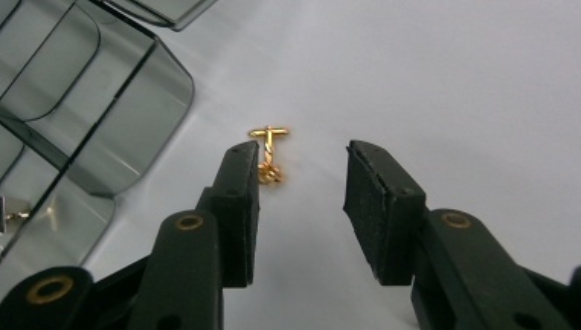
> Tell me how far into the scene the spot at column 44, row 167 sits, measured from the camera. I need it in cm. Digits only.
15.4
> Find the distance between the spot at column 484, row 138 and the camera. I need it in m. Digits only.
0.135
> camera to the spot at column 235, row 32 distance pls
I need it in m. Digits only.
0.157
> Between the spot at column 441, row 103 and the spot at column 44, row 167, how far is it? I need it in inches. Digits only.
7.2
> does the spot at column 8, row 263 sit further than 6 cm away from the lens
Yes
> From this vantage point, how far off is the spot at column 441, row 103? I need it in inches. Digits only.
5.5
